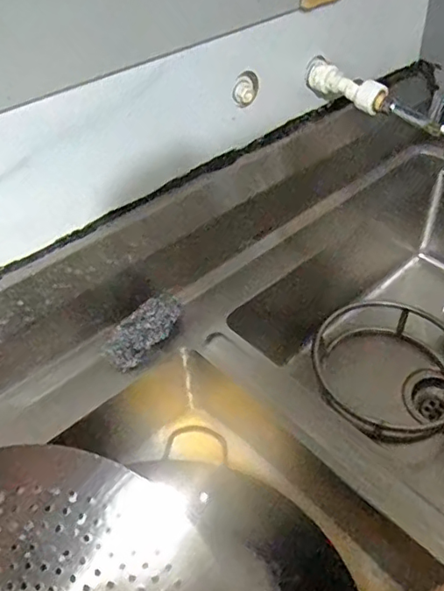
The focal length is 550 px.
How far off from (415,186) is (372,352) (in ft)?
1.09

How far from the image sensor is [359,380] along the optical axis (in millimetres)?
890

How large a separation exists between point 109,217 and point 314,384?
1.282ft

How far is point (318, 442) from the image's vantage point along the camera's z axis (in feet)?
1.86

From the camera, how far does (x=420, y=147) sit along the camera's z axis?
3.117 ft

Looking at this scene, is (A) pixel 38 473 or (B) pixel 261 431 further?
(B) pixel 261 431

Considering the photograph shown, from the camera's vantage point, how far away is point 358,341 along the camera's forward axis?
2.978ft

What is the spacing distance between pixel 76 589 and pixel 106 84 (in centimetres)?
50.6

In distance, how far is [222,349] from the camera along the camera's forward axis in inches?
25.74

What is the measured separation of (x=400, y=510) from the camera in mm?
515

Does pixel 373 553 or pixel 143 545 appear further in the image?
pixel 373 553

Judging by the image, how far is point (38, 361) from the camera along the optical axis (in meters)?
0.62

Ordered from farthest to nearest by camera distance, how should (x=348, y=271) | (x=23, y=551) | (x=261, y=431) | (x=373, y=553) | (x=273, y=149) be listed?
1. (x=348, y=271)
2. (x=273, y=149)
3. (x=261, y=431)
4. (x=373, y=553)
5. (x=23, y=551)

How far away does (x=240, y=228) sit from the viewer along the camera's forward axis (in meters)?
0.81

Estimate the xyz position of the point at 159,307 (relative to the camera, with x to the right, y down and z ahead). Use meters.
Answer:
(-0.072, 0.013, 0.657)

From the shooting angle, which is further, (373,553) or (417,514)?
(373,553)

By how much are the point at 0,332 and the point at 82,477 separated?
0.18 metres

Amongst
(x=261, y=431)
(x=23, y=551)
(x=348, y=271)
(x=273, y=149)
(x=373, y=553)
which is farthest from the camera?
(x=348, y=271)

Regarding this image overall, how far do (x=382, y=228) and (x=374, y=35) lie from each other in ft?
1.20

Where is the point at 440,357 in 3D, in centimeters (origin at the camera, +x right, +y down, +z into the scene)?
(36.3, 10.2, 89.8)

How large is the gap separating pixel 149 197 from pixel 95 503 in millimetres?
345

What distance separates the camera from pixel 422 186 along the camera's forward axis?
3.243 feet

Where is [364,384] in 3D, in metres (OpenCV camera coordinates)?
(0.233, 0.144, 0.890)
